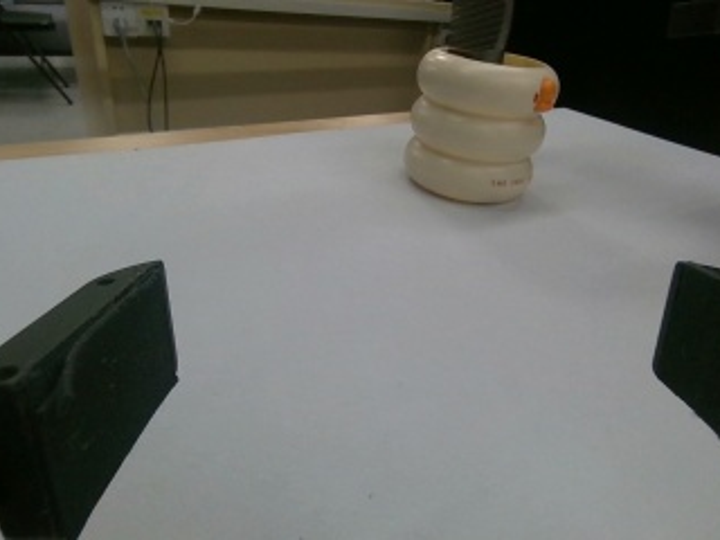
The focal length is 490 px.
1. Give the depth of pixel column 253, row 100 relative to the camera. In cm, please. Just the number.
157.5
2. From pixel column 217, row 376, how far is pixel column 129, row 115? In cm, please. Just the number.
149.1
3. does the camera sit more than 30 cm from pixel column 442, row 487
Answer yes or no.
No.
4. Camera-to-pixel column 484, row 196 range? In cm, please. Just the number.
36.2
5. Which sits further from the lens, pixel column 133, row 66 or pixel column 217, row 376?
pixel column 133, row 66
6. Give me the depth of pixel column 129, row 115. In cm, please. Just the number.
145.0
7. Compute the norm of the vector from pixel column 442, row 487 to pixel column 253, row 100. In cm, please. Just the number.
158.6
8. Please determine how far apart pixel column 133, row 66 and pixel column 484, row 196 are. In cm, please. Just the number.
136.8
